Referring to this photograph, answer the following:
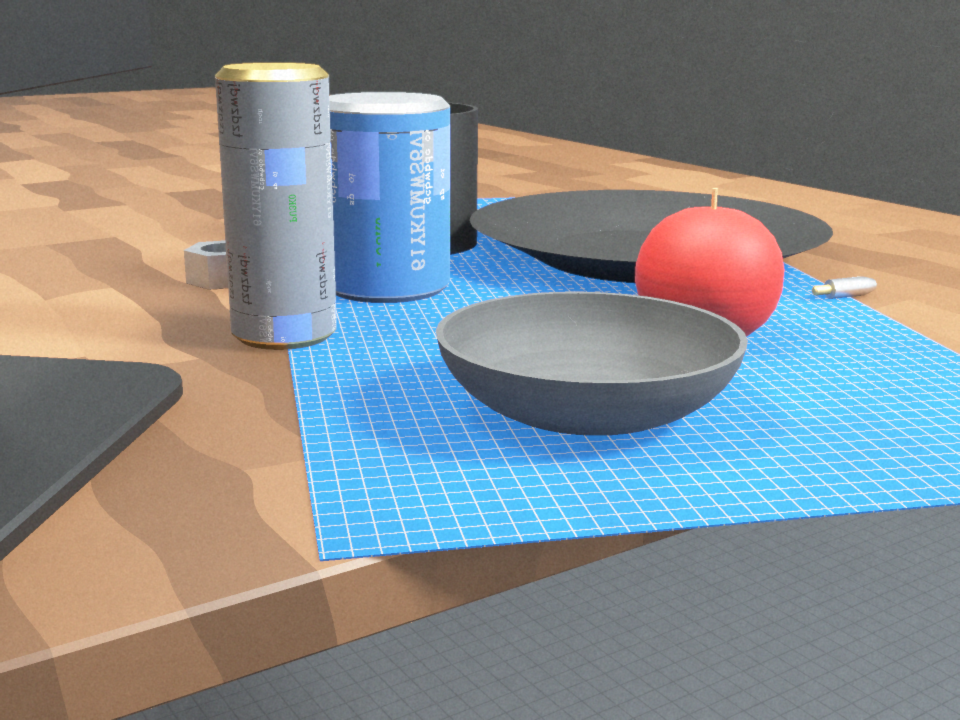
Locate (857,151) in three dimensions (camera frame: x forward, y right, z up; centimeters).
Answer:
(337.5, 109.7, 60.6)

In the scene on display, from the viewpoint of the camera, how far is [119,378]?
50.2 centimetres

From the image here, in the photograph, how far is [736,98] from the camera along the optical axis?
138.59 inches

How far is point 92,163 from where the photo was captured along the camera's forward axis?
1126 mm

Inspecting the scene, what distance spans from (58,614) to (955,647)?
1706mm

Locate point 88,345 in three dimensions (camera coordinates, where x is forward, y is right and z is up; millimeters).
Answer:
(578, -195, 7)

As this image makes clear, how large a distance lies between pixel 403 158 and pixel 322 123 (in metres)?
0.084

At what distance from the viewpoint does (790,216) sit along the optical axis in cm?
79.0

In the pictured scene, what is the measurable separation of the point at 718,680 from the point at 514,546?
4.536 feet

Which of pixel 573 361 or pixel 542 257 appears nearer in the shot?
pixel 573 361

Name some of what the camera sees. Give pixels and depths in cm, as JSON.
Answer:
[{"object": "bowl", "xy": [590, 353], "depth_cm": 53.5}, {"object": "can", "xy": [277, 203], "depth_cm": 54.5}]

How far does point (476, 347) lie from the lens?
515 mm

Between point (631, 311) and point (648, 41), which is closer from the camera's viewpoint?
point (631, 311)

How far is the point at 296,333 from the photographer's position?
0.567 m

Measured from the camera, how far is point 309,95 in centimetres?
53.8

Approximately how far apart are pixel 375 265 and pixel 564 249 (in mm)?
170

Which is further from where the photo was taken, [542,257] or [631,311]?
[542,257]

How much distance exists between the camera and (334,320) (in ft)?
1.923
